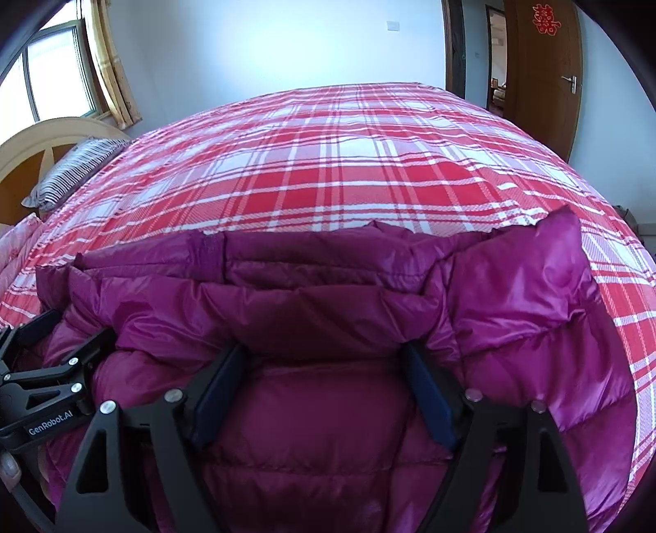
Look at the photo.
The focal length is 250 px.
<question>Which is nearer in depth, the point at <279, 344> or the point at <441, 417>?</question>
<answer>The point at <441, 417> is in front.</answer>
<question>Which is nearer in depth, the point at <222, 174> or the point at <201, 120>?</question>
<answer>The point at <222, 174> is in front.</answer>
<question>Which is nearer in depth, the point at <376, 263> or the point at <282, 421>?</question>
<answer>The point at <282, 421> is in front.</answer>
